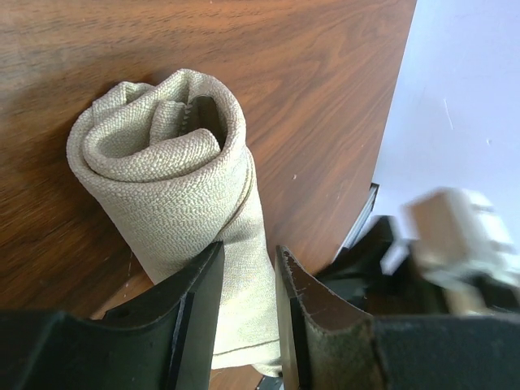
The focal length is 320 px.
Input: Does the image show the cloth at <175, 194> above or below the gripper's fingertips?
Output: above
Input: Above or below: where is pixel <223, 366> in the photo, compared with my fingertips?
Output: below
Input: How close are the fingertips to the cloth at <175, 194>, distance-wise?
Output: 61 mm
